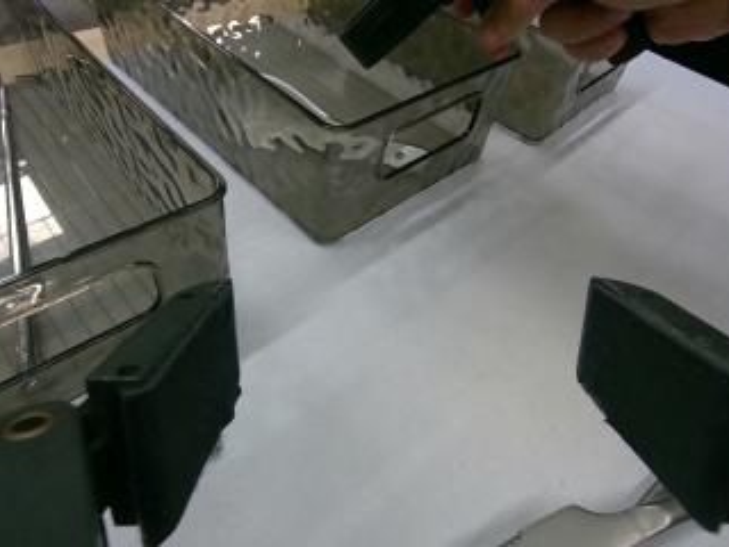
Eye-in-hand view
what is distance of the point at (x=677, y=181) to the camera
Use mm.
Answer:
I'd say 360 millimetres.
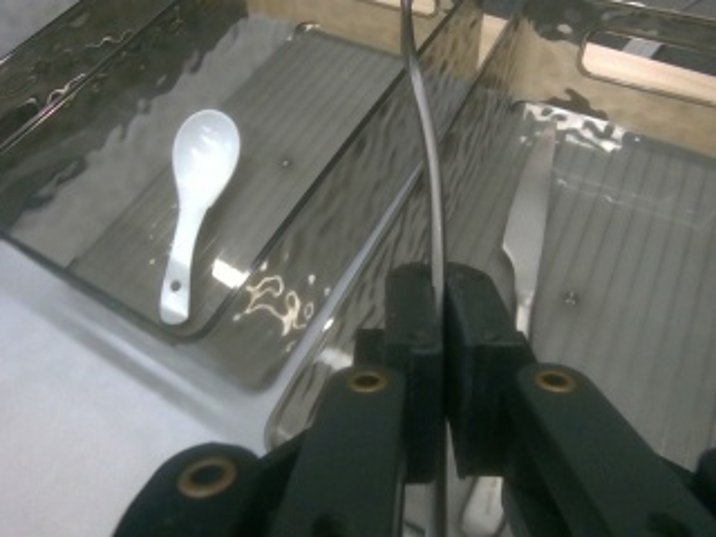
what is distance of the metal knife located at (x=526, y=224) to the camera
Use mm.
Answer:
I'd say 262 millimetres.
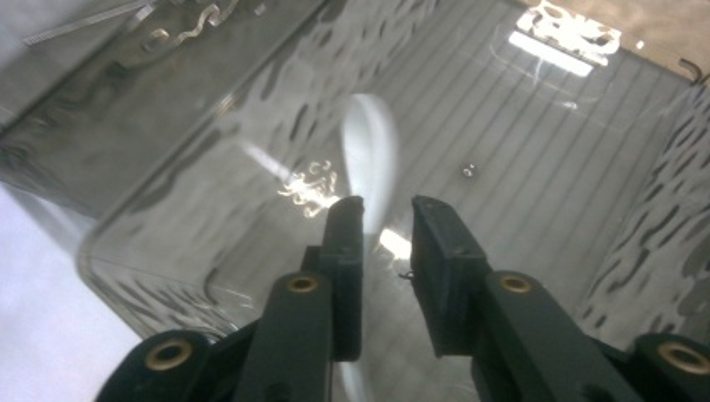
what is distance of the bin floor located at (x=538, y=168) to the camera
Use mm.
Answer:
I'd say 185 millimetres.
